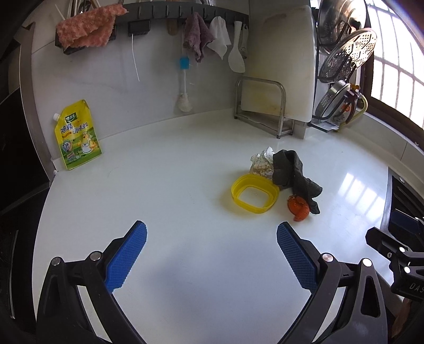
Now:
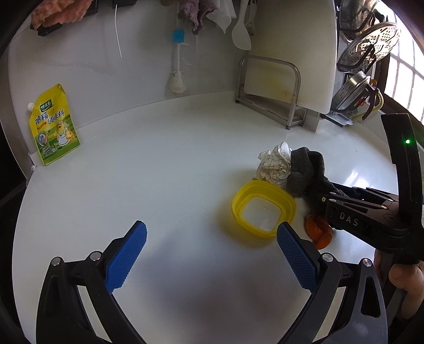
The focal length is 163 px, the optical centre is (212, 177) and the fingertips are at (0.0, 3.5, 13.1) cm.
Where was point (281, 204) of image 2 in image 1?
[269, 191]
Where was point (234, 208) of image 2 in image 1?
[232, 192]
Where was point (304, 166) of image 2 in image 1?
[283, 163]
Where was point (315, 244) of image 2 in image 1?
[296, 217]
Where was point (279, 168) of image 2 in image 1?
[265, 168]
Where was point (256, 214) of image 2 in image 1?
[249, 198]
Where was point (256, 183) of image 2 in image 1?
[249, 176]
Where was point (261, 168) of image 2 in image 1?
[253, 168]
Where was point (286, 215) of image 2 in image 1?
[272, 198]
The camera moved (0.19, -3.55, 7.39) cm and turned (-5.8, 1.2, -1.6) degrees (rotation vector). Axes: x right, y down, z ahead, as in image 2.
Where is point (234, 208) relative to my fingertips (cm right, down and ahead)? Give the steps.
Match in image 1: (232, 192)
Lens distortion: small
Corrected for the turn = (232, 192) rotated by (5.8, -1.2, 1.6) degrees = (228, 176)
Disparity in y = 176 - 208 = -32 px
Pixels from centre = 176 - 177 = -1 px
Depth = (focal length * move down - pixels from centre * move ahead) / disparity = (163 * (-3.55) - (-1) * 7.39) / (-32) = (-578.65 - (-7.39)) / (-32) = -571.26 / (-32) = 17.9 cm
Right of the camera ≈ 2.5 cm
Down from the camera ≈ 3.6 cm
Offset = (right, down, depth) - fingertips = (2.5, 3.6, 17.9) - (0.0, 3.5, 13.1) = (2.5, 0.1, 4.8) cm
Would the fingertips close on that exact spot? no
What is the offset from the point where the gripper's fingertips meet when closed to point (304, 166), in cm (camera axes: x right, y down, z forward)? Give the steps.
Match in image 1: (283, 163)
Lens distortion: too large to triangulate
Depth ≈ 16.6 cm
Right of the camera ≈ 10.7 cm
Down from the camera ≈ -1.3 cm
Offset = (right, down, depth) - fingertips = (10.7, -1.3, 16.6) - (0.0, 3.5, 13.1) = (10.7, -4.8, 3.5) cm
Would the fingertips close on that exact spot? no
